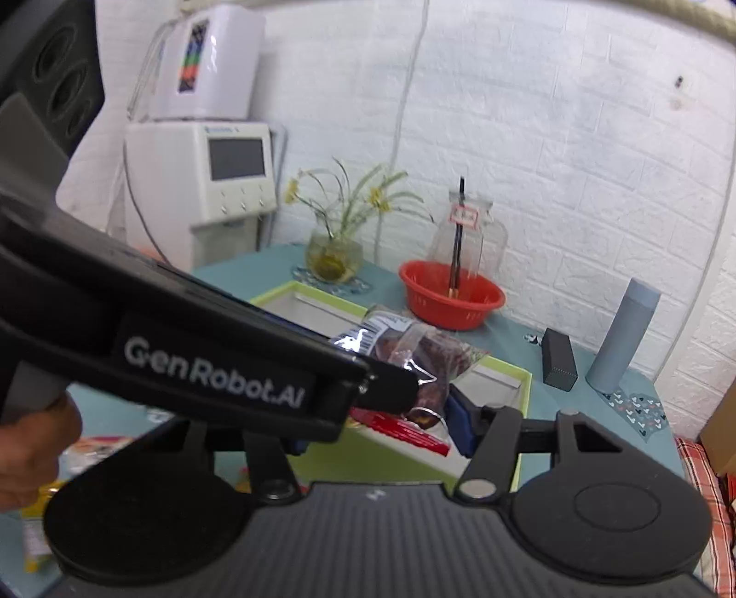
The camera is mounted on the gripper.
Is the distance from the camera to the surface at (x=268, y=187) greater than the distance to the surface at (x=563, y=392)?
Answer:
yes
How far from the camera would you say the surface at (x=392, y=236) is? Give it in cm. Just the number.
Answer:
71.2
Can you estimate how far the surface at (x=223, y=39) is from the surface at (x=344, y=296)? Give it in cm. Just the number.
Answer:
62.3
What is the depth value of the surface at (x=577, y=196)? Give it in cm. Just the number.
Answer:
51.6
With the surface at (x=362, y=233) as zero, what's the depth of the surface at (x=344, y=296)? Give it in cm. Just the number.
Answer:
-15.1
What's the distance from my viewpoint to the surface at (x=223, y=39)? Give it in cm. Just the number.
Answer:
50.7
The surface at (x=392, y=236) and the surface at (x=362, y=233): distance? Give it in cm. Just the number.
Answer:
7.0
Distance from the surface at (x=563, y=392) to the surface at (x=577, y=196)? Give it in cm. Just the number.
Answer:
34.1
